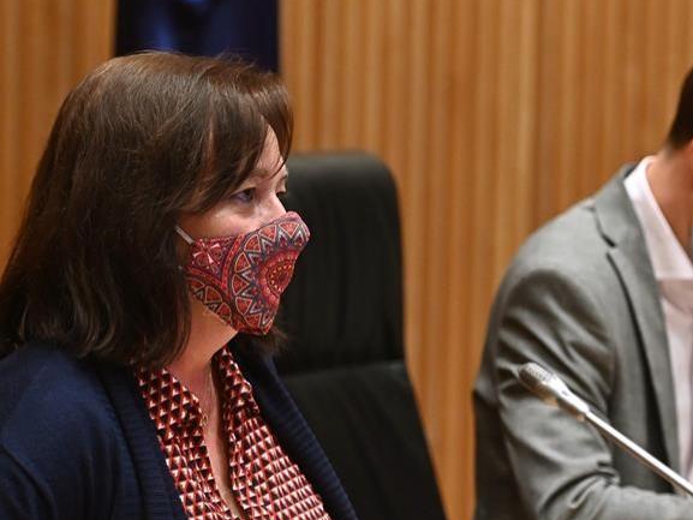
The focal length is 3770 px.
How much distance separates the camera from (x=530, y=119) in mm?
8647

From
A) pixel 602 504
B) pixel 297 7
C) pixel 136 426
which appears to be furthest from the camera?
pixel 297 7

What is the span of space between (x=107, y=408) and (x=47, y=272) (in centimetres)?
23

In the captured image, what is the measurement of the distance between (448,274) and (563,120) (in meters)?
0.57

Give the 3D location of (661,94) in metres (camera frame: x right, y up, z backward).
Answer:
(0.76, 0.40, -9.12)

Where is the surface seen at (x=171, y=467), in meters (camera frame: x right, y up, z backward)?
(-0.20, -0.23, -4.21)

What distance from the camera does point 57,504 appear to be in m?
3.92

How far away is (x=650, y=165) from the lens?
20.3 feet

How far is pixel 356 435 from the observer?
5949mm

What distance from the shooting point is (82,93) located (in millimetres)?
4304

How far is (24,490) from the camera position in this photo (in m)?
3.88

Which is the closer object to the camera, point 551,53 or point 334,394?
point 334,394

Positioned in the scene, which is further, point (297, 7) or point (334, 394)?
point (297, 7)

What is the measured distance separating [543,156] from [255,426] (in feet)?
14.1

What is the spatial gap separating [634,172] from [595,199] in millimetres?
116

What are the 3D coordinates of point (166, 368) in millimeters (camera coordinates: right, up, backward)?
(-206, -124, -4316)

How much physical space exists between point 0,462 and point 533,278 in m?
2.02

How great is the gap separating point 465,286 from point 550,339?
9.17 feet

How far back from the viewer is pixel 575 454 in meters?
5.51

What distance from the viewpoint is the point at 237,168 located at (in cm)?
430

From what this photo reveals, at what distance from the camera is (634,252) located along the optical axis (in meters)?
5.95

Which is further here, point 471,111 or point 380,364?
point 471,111

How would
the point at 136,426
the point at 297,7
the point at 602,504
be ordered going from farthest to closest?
the point at 297,7
the point at 602,504
the point at 136,426
